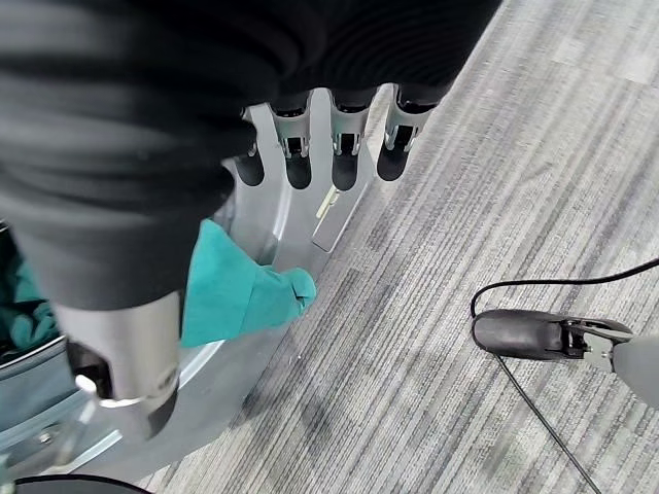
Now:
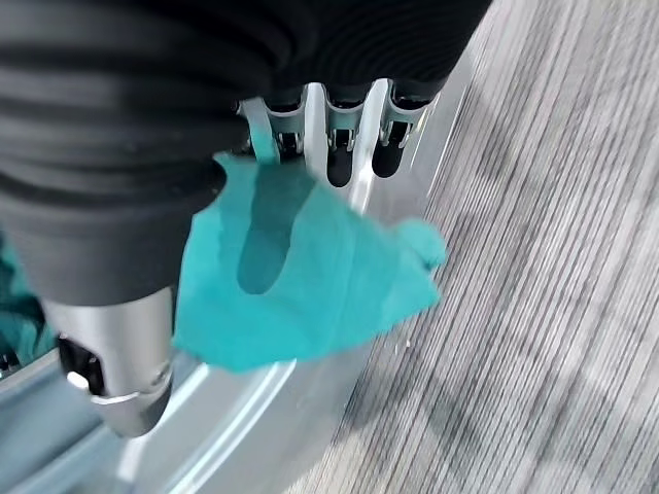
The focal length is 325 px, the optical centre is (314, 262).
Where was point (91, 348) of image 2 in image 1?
on the gripper
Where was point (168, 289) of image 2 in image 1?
on the gripper
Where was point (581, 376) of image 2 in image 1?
[398, 393]
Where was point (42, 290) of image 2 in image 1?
on the gripper
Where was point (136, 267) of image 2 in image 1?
on the gripper
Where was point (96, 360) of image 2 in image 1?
on the gripper
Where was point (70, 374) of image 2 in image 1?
on the gripper
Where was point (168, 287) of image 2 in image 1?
on the gripper
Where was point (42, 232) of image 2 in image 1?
on the gripper
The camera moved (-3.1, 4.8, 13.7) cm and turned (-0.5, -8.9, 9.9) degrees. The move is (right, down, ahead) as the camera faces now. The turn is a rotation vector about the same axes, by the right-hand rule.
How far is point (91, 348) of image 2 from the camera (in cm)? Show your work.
Same point in image 1: it moves with the camera, so can't triangulate
Estimated depth ≈ 6.8 cm
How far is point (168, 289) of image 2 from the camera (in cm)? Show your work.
Same point in image 1: it moves with the camera, so can't triangulate
Estimated depth ≈ 7.1 cm
